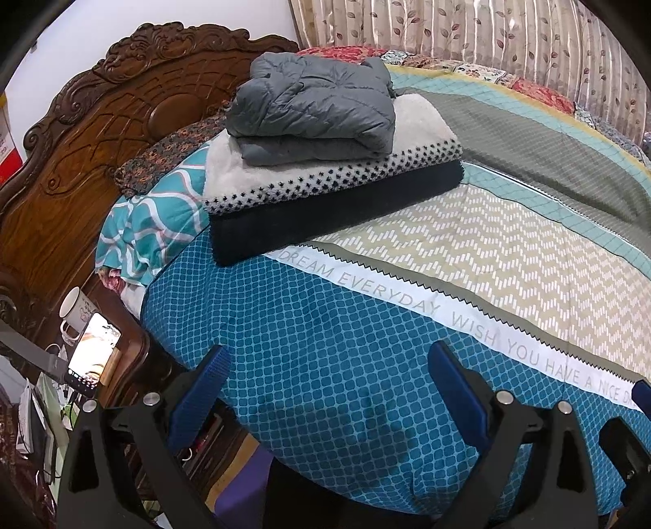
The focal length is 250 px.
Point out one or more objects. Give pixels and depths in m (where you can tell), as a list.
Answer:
- headboard [101, 121]
- bedspread [325, 325]: 0.294 m
- white fleece [325, 166]: 0.353 m

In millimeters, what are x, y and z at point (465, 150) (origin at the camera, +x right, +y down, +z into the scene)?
(319, -288, 455)

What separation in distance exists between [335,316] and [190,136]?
648 millimetres

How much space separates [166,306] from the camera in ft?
1.11

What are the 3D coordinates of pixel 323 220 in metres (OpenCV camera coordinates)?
(-0.004, -0.087, 0.385)

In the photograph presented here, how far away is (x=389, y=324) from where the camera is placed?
0.28 meters

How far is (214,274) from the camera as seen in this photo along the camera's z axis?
1.233ft

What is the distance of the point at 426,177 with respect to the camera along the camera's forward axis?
387mm

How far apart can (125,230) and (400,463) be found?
1.962 ft

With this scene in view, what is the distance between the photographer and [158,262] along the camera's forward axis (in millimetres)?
395

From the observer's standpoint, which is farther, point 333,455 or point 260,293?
point 260,293

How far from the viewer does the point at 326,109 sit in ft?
0.90

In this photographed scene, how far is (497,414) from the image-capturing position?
0.06 meters

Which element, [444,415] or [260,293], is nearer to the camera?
[444,415]

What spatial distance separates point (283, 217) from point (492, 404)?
360mm

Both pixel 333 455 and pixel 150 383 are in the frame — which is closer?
pixel 333 455

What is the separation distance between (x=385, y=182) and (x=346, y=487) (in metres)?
0.42

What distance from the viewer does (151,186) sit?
17.90 inches
